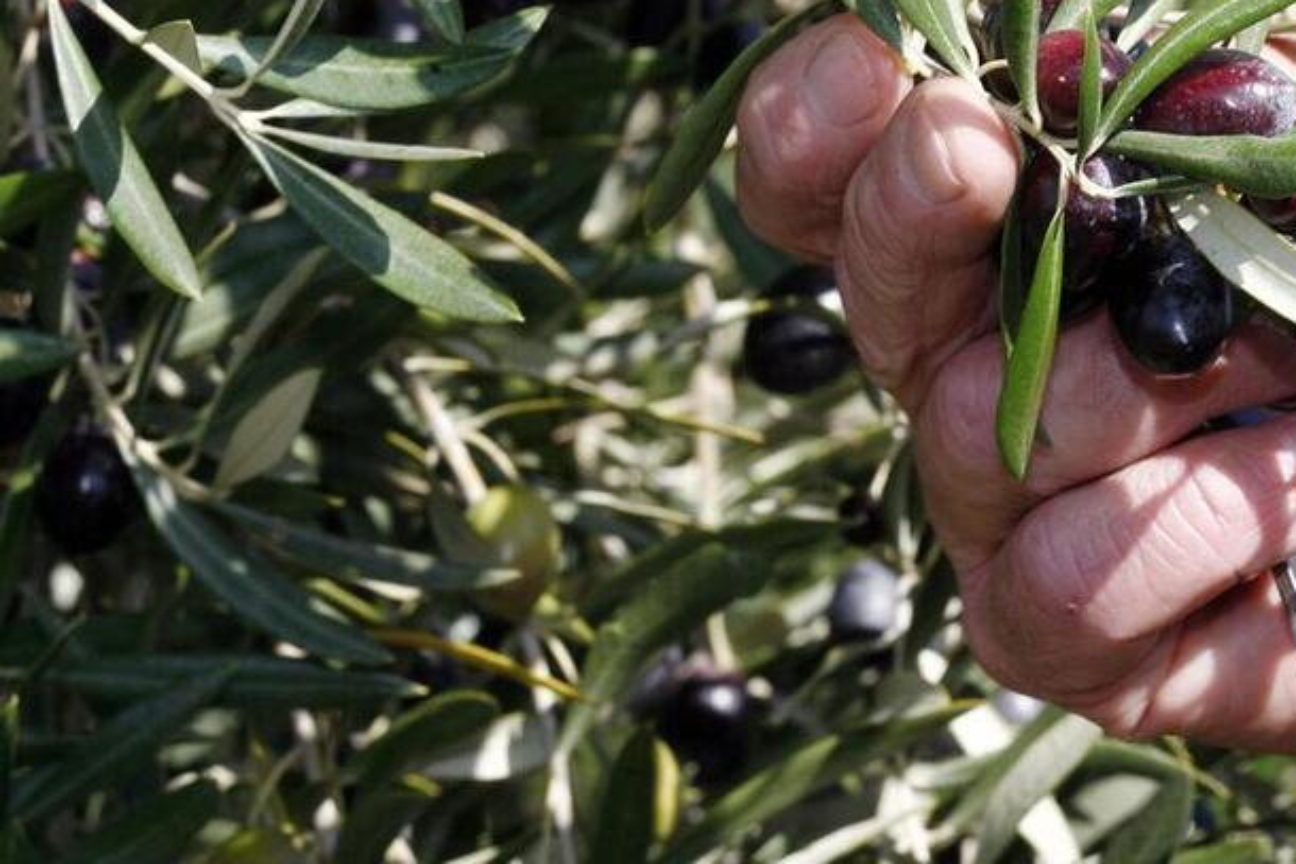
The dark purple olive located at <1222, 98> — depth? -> 16.1 inches.
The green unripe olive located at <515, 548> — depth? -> 22.1 inches.
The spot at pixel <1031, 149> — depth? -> 17.0 inches.
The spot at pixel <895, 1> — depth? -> 16.3 inches.
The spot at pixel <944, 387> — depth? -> 19.2 inches.
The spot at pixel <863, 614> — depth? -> 24.1 inches.
